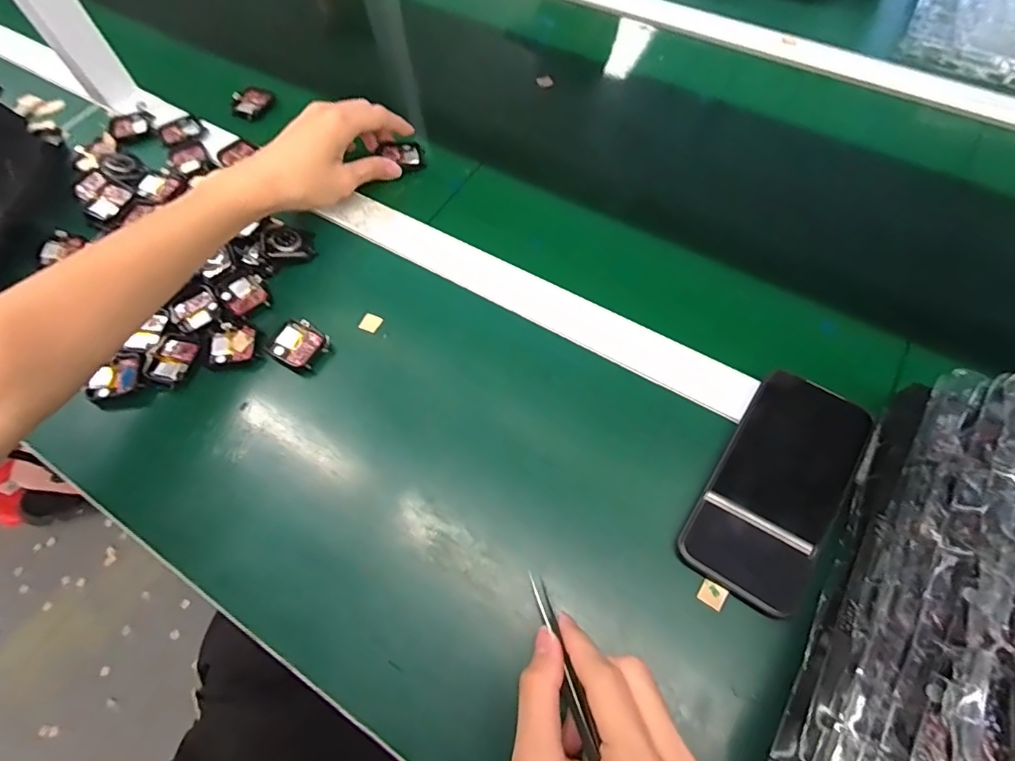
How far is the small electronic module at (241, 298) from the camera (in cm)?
45.9
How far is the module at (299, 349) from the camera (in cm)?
43.3
